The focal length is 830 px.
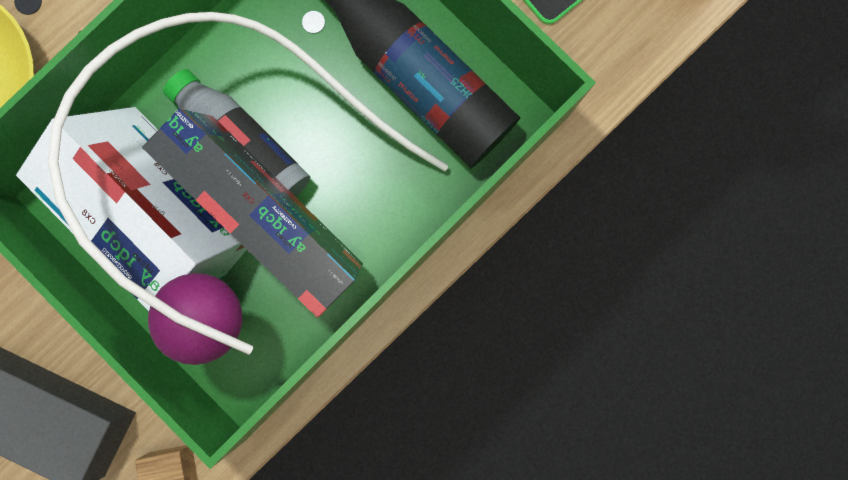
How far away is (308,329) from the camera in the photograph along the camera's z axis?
0.719 meters

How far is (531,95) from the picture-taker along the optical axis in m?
0.735

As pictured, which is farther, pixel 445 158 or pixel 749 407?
pixel 749 407

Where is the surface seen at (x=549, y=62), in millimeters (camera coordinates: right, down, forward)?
(98, -138, 643)

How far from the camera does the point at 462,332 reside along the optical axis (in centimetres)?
134.6

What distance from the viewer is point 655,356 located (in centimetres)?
134.4

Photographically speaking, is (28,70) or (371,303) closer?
(371,303)

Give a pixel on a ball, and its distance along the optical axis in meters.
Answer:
(200, 307), 0.576 meters

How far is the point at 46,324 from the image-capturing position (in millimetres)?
722

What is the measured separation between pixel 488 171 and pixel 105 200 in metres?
0.317

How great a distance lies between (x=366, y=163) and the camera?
73.0 cm

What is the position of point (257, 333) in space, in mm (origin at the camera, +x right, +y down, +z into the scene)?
(-145, 81, 719)

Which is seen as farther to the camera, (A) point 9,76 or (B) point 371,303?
(A) point 9,76

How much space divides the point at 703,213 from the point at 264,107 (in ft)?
2.864

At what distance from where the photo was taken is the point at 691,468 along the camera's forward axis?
1.331m

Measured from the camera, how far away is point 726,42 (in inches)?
54.43

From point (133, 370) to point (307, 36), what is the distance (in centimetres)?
32.5

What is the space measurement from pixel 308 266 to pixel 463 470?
83.3 cm
